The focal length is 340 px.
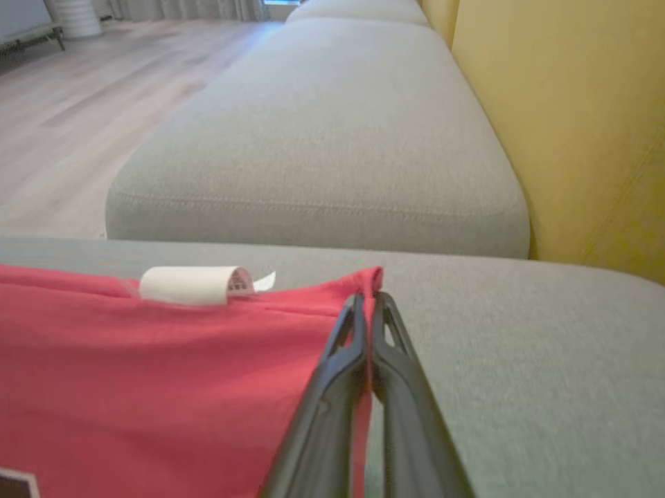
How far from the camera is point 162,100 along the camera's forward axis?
64.78 inches

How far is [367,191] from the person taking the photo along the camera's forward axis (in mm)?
406

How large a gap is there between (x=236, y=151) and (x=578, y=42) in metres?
0.429

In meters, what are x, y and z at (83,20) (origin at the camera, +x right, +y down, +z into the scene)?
(-1.714, -1.579, 2.545)

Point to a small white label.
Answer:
(188,284)

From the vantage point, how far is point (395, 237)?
15.63 inches

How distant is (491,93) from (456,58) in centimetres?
46.4

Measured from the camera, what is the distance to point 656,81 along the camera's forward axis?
0.887ft

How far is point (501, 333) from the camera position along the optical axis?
215 mm

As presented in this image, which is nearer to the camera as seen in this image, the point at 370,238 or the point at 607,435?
the point at 607,435

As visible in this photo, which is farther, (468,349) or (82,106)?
(82,106)

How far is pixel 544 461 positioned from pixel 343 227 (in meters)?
0.298

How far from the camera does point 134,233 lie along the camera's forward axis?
0.438 meters

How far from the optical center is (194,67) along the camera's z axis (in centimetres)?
202.7

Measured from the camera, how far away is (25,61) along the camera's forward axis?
2.228 metres

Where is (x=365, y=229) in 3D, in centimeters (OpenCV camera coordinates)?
(3.9, -2.2, 40.0)

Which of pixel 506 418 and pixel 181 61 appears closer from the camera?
pixel 506 418

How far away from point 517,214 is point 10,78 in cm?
263.6
